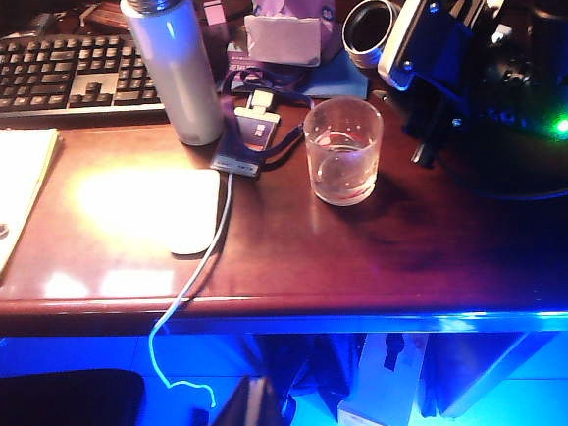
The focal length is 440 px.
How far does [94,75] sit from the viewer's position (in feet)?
2.039

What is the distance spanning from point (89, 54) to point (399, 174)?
459 mm

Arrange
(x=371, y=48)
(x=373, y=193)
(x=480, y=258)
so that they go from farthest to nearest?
(x=373, y=193), (x=480, y=258), (x=371, y=48)

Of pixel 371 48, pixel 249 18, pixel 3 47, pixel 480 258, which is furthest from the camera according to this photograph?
pixel 3 47

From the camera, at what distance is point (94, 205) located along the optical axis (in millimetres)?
528

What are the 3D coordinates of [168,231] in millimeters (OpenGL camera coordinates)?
(-126, -20, -490)

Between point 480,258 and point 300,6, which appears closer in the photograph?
point 480,258

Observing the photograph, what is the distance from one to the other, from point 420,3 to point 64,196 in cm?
44.1

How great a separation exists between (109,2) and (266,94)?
0.354m

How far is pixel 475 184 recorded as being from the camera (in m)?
0.493

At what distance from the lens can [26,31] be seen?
682 millimetres

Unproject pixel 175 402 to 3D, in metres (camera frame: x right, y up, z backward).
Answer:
(-0.285, -0.498, -1.192)

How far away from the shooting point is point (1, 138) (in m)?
0.589

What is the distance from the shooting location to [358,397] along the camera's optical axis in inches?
36.94

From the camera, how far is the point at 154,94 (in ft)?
1.953

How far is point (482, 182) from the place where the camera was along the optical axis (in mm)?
493

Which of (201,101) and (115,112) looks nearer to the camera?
(201,101)

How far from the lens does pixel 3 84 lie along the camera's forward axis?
0.625 meters

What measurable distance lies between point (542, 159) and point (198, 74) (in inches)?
15.76

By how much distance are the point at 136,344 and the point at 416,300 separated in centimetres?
108.6

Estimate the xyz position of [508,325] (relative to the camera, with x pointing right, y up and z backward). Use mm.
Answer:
(217, -109, -427)

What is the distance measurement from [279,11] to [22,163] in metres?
0.370

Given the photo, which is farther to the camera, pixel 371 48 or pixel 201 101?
pixel 201 101
